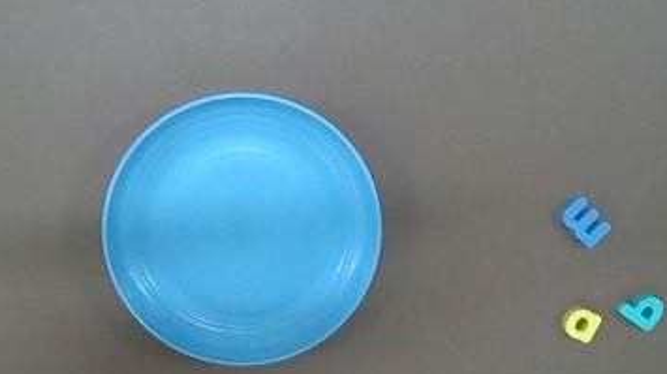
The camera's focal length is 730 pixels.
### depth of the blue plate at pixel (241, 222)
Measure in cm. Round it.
The depth is 53 cm.

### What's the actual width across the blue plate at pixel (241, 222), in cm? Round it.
It measures about 20 cm.

